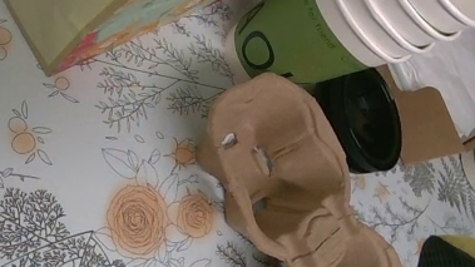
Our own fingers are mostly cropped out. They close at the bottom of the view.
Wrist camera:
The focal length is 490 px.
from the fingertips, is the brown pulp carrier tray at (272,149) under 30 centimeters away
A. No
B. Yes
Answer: B
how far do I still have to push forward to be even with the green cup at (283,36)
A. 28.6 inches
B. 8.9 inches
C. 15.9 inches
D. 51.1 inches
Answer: B
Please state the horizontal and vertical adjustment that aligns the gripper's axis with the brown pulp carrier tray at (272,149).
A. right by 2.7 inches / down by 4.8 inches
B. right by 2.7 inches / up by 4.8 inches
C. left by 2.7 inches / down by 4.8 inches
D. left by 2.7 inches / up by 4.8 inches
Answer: A
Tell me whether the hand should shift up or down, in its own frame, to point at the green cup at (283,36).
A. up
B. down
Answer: B
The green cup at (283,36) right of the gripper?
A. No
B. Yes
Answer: B
